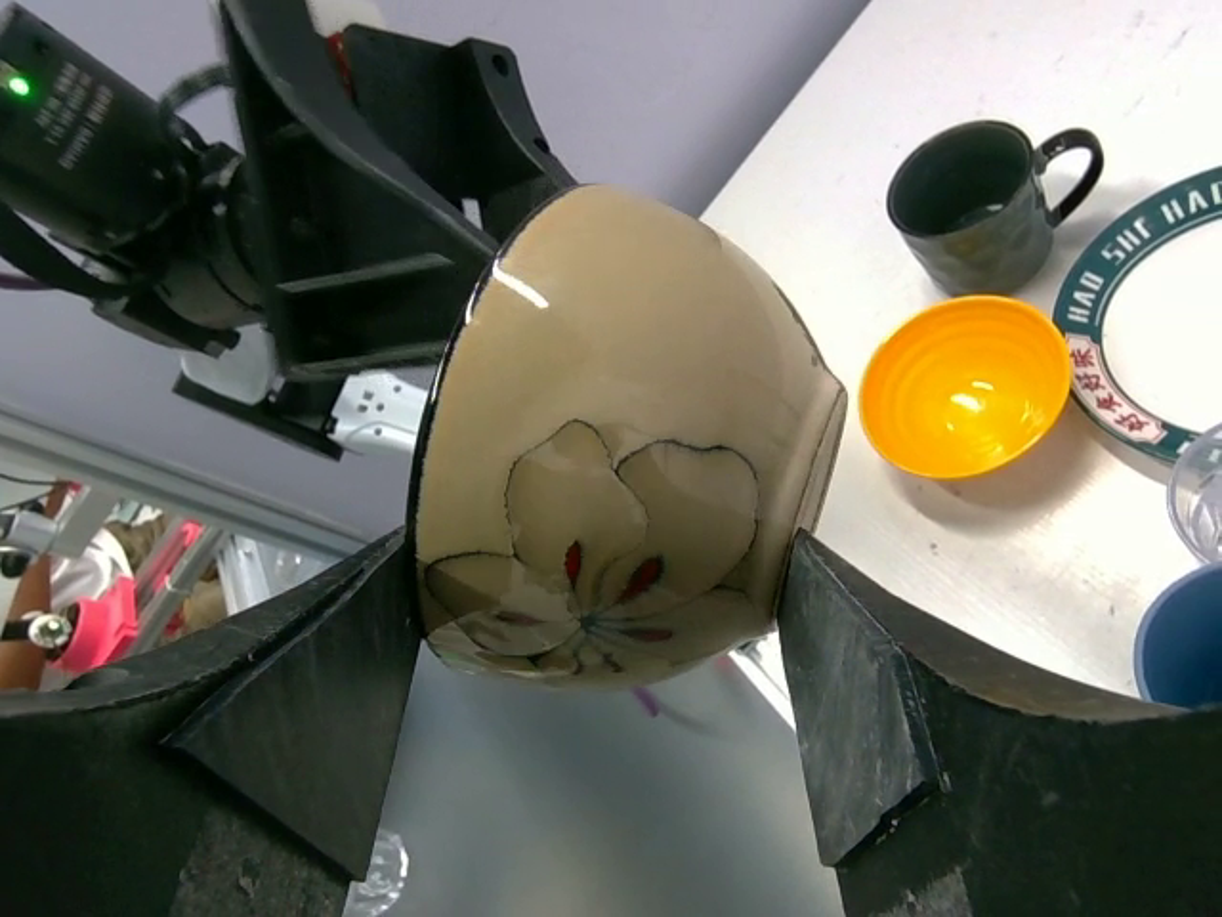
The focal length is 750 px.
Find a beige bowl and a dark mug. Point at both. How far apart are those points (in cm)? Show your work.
Beige bowl: pixel (634, 421), depth: about 12.1 cm
Dark mug: pixel (990, 239), depth: about 46.8 cm
Offset in the image plane: about 26.1 cm
Depth offset = 46.8 - 12.1 = 34.7 cm
Straight-line distance = sqrt(offset in the image plane^2 + depth offset^2) = sqrt(26.1^2 + 34.7^2) = 43.4 cm
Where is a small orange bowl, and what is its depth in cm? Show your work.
Location: (965, 386)
Opposite edges: (917, 315), (1013, 460)
Apparent size = sqrt((1013 - 917)^2 + (460 - 315)^2) = 174 px
Actual size: about 11.4 cm
Depth = focal length * actual size / apparent size = 750 * 11.4 / 174 = 49.1 cm
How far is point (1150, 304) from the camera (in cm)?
45.2
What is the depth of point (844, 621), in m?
0.10
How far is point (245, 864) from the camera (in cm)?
8.0
